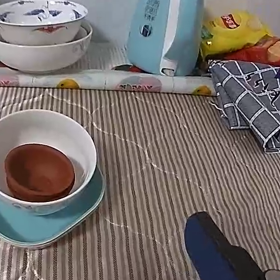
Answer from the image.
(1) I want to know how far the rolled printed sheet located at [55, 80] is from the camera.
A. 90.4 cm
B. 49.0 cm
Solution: B.
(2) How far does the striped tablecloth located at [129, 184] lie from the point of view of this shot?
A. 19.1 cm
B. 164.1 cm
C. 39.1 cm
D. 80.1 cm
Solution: C.
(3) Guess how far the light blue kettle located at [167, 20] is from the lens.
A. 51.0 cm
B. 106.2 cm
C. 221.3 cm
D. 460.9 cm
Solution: A.
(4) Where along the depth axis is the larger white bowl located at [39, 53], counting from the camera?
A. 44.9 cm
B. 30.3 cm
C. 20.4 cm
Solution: A.
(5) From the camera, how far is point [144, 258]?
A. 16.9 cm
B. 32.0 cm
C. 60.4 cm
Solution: B.
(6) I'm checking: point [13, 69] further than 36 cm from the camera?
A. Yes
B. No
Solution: A.
